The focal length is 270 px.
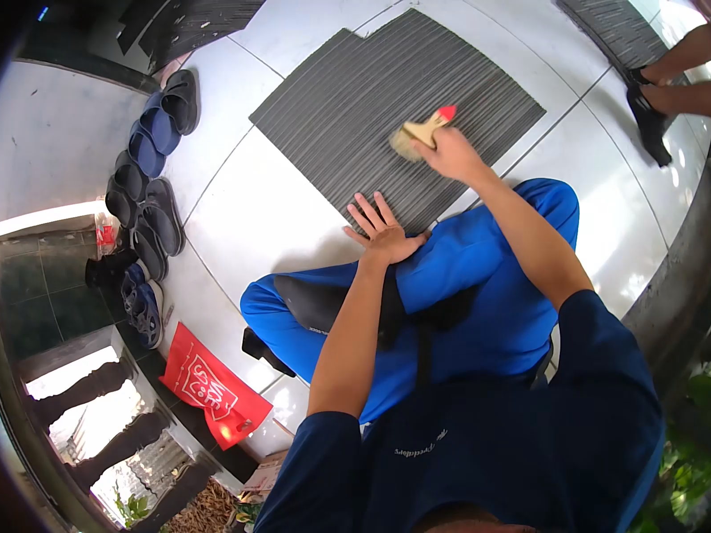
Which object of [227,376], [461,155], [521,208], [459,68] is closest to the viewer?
[521,208]

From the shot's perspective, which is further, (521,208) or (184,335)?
(184,335)

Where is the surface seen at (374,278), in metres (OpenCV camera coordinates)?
(0.028, 0.018, 0.410)

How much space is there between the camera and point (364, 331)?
36.0cm

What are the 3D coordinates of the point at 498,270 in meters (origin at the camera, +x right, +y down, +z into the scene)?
(0.234, 0.007, 0.403)

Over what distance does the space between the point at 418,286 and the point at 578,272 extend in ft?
0.849

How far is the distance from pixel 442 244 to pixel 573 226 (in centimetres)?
24.2

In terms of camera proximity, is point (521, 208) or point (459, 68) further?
point (459, 68)

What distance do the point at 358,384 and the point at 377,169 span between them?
406 millimetres

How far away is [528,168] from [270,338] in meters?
0.634

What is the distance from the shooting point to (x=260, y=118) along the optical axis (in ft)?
1.859

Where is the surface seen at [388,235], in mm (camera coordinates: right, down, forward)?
(60, -56, 488)

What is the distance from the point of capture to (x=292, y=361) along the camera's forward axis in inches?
20.34

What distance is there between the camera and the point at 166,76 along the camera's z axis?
0.638m

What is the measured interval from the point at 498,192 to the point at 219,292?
2.224ft

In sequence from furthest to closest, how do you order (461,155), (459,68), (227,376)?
1. (227,376)
2. (459,68)
3. (461,155)

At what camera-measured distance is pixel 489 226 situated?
39.8 cm

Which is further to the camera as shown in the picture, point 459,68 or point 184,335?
point 184,335

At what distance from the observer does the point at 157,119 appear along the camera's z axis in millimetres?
625

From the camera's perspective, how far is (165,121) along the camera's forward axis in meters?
0.616

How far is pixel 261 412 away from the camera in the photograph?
719 millimetres

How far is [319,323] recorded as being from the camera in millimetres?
466

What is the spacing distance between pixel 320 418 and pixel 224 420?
2.209ft
